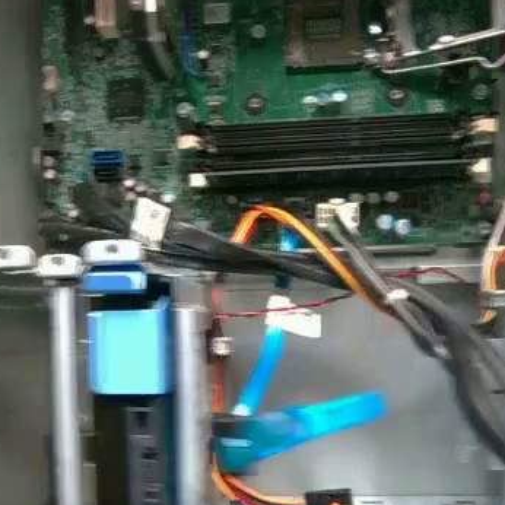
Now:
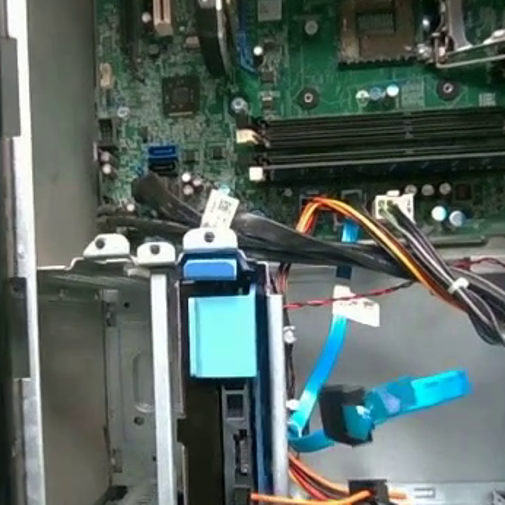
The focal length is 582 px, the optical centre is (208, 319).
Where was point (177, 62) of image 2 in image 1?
[123, 65]
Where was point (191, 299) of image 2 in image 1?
[95, 313]
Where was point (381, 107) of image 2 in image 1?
[329, 112]
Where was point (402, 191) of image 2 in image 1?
[346, 199]
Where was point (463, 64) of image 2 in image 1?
[411, 70]
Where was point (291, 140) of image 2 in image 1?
[235, 146]
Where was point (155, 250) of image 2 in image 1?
[58, 261]
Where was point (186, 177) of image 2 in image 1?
[129, 183]
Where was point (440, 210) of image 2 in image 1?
[386, 219]
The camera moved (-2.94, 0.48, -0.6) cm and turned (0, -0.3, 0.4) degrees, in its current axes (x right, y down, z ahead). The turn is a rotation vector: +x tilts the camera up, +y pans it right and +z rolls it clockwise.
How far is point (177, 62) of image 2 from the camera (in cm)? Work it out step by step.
In image 1: (123, 65)
Lens distortion: small
With the camera's turn undone = (123, 65) rotated by (0, 0.3, -0.4) degrees = (124, 66)
Shift in x = 124 - 177 = -53 px
Pixels from centre = 124 - 208 = -84 px
Depth = (focal length · move right - pixels from centre · move ahead) / shift = (582 · (-2.94) - (-84) · (-0.6)) / (-53) = (-1711.08 - 50.4) / (-53) = -1761.48 / (-53) = 33.2 cm
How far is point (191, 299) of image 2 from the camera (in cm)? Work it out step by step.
In image 1: (95, 313)
Lens distortion: small
With the camera's turn undone = (95, 313) rotated by (0, 0.3, -0.4) degrees = (98, 314)
Shift in x = 98 - 191 = -93 px
Pixels from centre = 98 - 208 = -110 px
Depth = (focal length · move right - pixels from centre · move ahead) / shift = (582 · (-2.94) - (-110) · (-0.6)) / (-93) = (-1711.08 - 66) / (-93) = -1777.08 / (-93) = 19.1 cm
